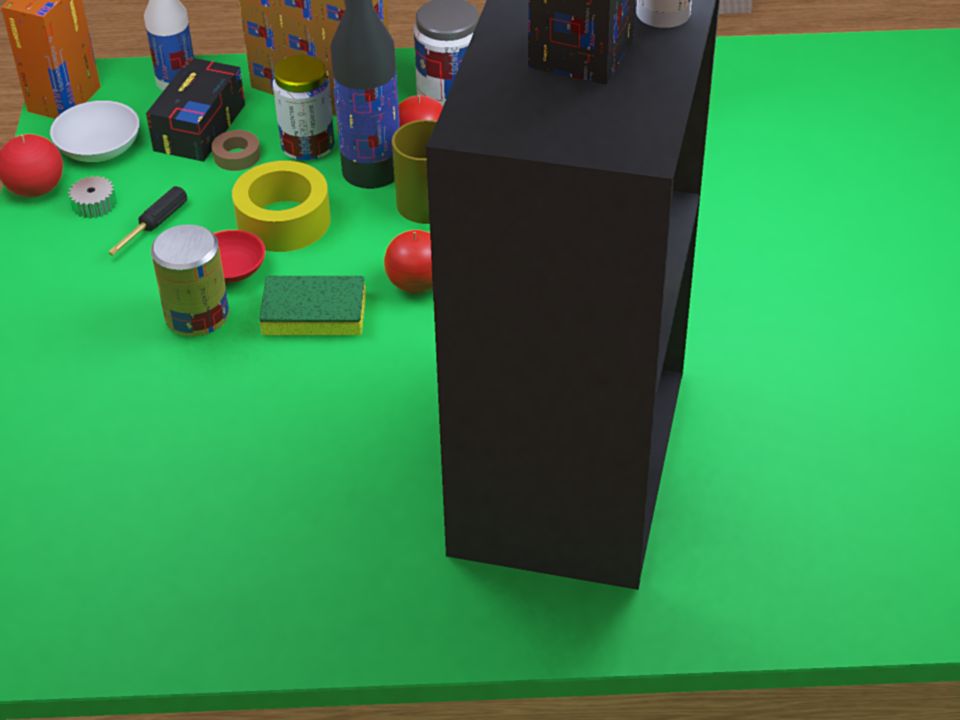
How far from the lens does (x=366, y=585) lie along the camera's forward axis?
5.448 ft

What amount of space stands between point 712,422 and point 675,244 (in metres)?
0.268

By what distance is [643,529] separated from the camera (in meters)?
1.585

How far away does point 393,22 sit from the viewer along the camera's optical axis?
398.5 cm

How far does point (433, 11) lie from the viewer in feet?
7.011

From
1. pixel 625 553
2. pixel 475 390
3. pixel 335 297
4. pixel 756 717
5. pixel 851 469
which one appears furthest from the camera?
pixel 756 717

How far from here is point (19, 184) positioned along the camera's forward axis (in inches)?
80.76

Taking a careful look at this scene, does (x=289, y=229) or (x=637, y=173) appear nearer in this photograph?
(x=637, y=173)

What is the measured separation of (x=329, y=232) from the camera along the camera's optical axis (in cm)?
203.8

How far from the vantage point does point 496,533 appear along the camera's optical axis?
1.640 metres

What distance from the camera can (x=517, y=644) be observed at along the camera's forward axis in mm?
1608

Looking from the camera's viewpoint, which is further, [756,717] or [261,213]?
[756,717]

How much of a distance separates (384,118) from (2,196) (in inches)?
19.30

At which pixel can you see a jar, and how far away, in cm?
(441,44), 211.6 cm

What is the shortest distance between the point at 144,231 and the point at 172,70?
0.285 metres

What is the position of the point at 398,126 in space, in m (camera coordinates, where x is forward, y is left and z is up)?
(2.065, 0.100, 0.285)

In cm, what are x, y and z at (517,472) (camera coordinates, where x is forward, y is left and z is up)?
(157.0, -3.5, -10.4)

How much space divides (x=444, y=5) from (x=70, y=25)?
0.476 metres
